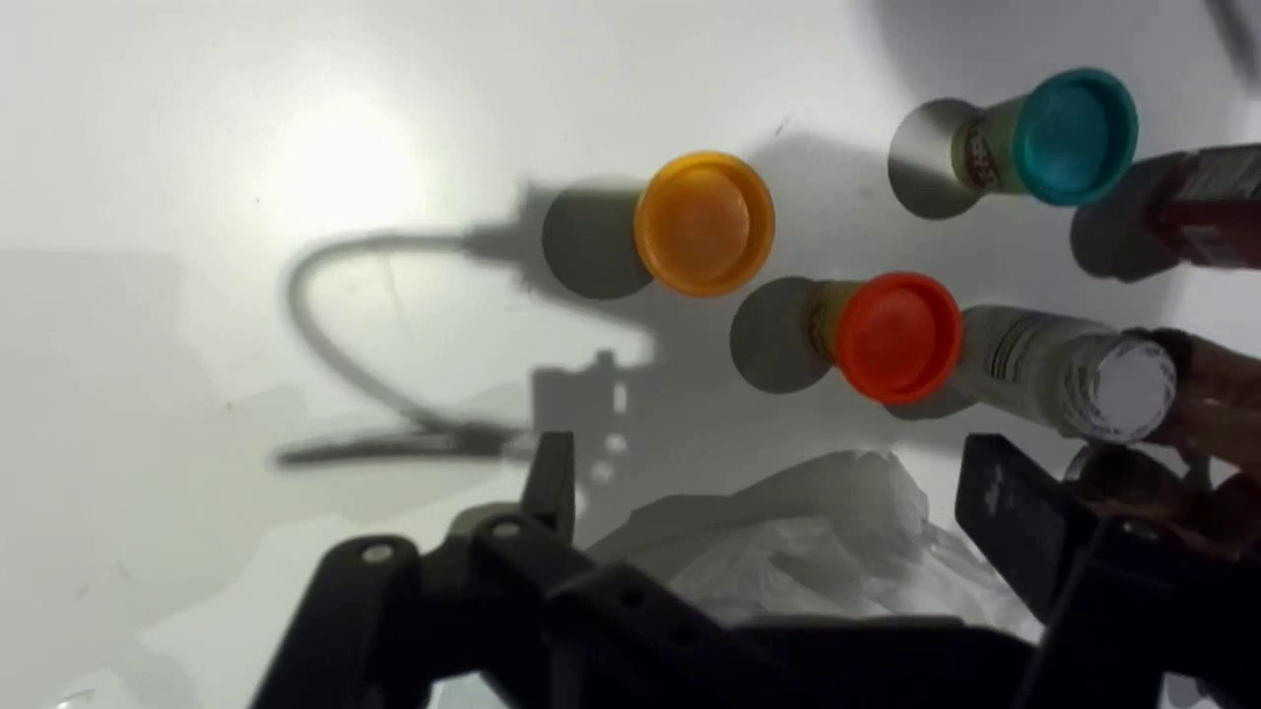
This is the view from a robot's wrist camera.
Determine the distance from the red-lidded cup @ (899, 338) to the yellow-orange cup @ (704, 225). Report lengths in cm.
9.1 centimeters.

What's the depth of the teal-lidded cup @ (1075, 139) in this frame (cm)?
28.2 centimeters.

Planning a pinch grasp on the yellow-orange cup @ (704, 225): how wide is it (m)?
0.050 meters.

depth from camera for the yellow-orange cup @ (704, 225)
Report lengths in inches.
10.1 inches.

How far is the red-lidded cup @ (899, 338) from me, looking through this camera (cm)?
28.1 centimeters.

